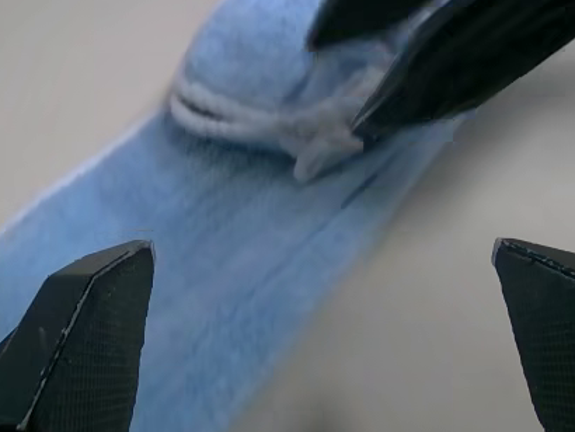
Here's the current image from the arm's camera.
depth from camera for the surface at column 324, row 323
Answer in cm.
Estimated at 15.8cm.

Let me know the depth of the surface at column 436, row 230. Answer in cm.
About 17.8cm from the camera.

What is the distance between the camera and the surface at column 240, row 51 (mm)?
Its depth is about 223mm.

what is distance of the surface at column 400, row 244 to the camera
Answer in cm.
Around 17.6cm.

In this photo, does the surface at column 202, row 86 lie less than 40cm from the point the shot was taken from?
yes

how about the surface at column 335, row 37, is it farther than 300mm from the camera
no

